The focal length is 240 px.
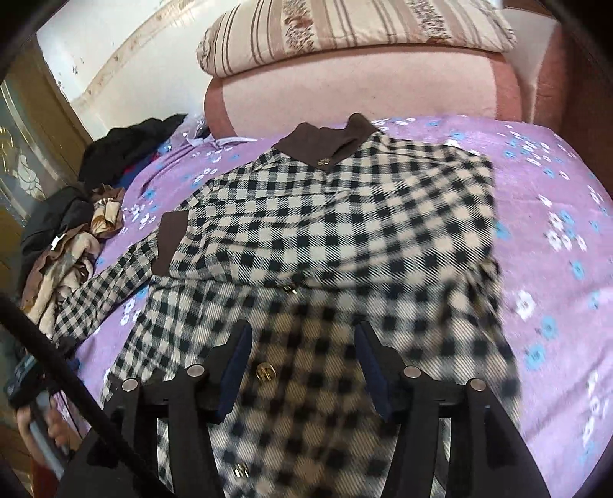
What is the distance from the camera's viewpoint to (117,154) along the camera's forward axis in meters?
0.533

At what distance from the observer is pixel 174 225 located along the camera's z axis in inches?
10.77

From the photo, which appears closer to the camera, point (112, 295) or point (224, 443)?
point (224, 443)

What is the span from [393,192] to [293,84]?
0.356 metres

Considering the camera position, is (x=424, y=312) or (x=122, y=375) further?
(x=122, y=375)

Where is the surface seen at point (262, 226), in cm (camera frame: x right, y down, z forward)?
(-4.3, -3.9, 24.8)

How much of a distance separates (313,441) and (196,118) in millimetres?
780

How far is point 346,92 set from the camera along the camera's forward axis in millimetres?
379

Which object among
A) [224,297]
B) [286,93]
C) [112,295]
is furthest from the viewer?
[286,93]

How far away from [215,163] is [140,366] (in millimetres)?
425

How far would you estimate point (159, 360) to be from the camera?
0.204 metres

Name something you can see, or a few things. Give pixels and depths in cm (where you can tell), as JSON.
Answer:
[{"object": "brown collar", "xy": [326, 141], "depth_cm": 32.3}, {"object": "gold button", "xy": [264, 371], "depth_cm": 17.2}, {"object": "striped pillow", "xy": [356, 30]}, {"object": "purple flowered bedspread", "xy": [548, 199]}, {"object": "pink cushion", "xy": [364, 88], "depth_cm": 36.5}, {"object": "black-and-cream checked coat", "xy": [345, 238], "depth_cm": 22.3}]

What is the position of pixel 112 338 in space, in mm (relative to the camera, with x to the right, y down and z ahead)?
(-284, 111, 252)

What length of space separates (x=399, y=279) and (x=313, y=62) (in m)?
0.457

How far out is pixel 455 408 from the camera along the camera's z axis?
5.8 cm

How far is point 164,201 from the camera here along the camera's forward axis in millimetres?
428

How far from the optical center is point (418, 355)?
0.142 metres

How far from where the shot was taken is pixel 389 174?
0.839 ft
